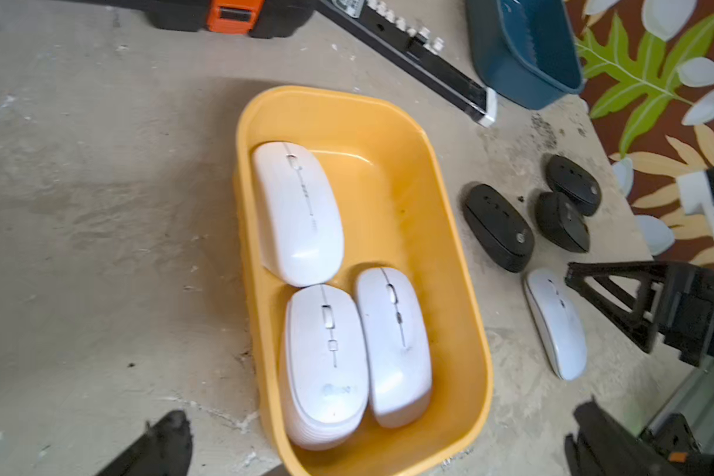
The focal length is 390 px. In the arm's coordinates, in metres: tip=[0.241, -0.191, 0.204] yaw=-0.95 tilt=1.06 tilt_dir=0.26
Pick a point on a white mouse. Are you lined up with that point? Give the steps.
White mouse: pixel (384, 294)
Where the gripper would land if lowered vertically: (219, 430)
Gap right in the picture ≈ 0.099 m
Gap up in the picture ≈ 0.087 m
Picture right, in the arm's axes = (cos(yaw), sin(yaw)) = (cos(-0.95), sin(-0.95)) = (0.582, -0.813)
Picture up, in the arm's axes = (-sin(yaw), cos(yaw)) = (0.813, 0.582)
Move = gap right × picture right + gap up × picture up = 0.099 × (0.582, -0.813) + 0.087 × (0.813, 0.582) = (0.128, -0.030) m
New position = tip + move = (0.241, -0.191) + (0.128, -0.030) = (0.369, -0.221) m
Distance to move = √(0.128² + (-0.030)²) = 0.131 m
Lined up (within 0.02 m)? 0.131 ≥ 0.02, so no
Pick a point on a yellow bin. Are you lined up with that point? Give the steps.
Yellow bin: pixel (368, 143)
Where the gripper would land if lowered vertically: (219, 430)
Gap right in the picture ≈ 0.081 m
Gap up in the picture ≈ 0.214 m
Picture right, in the arm's axes = (cos(yaw), sin(yaw)) = (cos(-0.95), sin(-0.95)) = (0.582, -0.813)
Picture up, in the arm's axes = (-sin(yaw), cos(yaw)) = (0.813, 0.582)
Move = gap right × picture right + gap up × picture up = 0.081 × (0.582, -0.813) + 0.214 × (0.813, 0.582) = (0.221, 0.059) m
New position = tip + move = (0.241, -0.191) + (0.221, 0.059) = (0.462, -0.132) m
Distance to move = √(0.221² + 0.059²) = 0.229 m
Lined up (within 0.02 m)? 0.229 ≥ 0.02, so no
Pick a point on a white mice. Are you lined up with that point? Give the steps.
White mice: pixel (552, 309)
Where the gripper would land if lowered vertically: (219, 430)
Gap right in the picture ≈ 0.306 m
Gap up in the picture ≈ 0.105 m
Picture right, in the arm's axes = (cos(yaw), sin(yaw)) = (cos(-0.95), sin(-0.95)) = (0.582, -0.813)
Picture up, in the arm's axes = (-sin(yaw), cos(yaw)) = (0.813, 0.582)
Move = gap right × picture right + gap up × picture up = 0.306 × (0.582, -0.813) + 0.105 × (0.813, 0.582) = (0.263, -0.188) m
New position = tip + move = (0.241, -0.191) + (0.263, -0.188) = (0.504, -0.379) m
Distance to move = √(0.263² + (-0.188)²) = 0.323 m
Lined up (within 0.02 m)? 0.323 ≥ 0.02, so no
